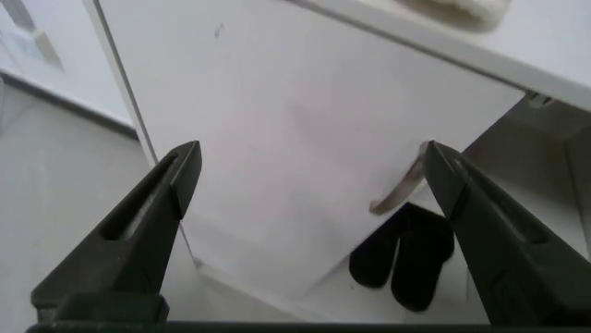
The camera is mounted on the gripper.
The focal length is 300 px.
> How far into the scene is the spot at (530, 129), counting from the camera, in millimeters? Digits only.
494
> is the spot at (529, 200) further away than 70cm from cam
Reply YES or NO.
NO
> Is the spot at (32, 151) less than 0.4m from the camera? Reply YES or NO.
NO
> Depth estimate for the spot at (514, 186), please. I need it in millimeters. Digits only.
452
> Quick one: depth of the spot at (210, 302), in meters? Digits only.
0.811
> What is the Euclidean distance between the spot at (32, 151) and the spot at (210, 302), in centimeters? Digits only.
77.5
